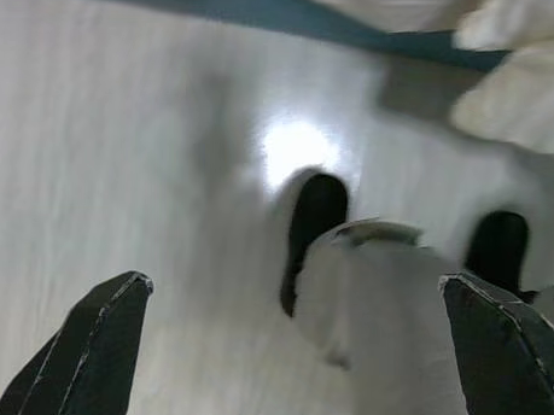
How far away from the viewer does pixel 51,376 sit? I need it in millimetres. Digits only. 71
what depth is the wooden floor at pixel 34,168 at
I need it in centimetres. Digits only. 62.0
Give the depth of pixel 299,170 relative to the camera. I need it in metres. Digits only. 0.629
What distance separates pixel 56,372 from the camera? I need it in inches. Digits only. 2.8
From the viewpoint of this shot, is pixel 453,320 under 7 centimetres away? No
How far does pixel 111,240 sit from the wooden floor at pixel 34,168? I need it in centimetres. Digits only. 13.2
